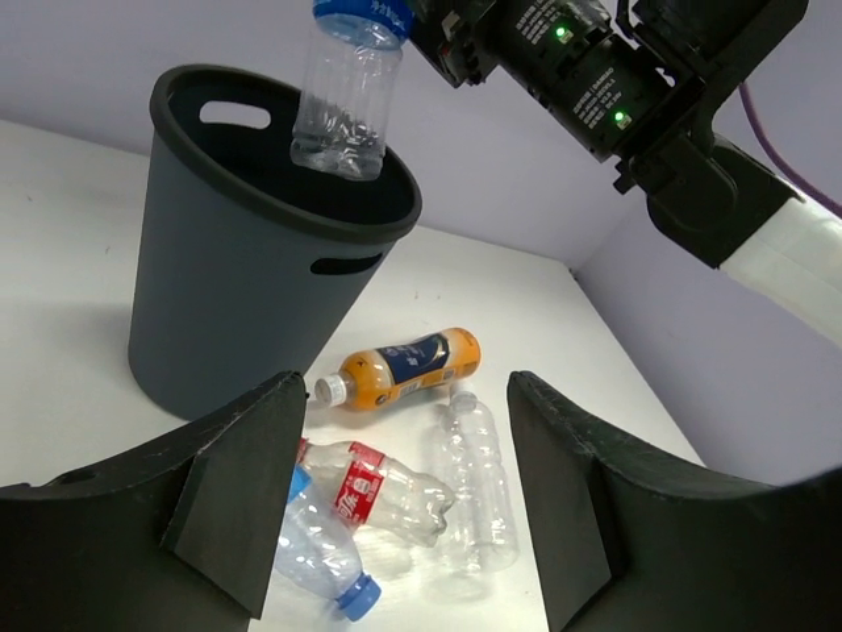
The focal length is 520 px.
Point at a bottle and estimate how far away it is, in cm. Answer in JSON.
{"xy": [372, 378], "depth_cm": 51.0}
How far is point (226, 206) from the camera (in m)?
0.29
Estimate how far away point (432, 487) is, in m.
0.45
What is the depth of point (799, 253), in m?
0.29
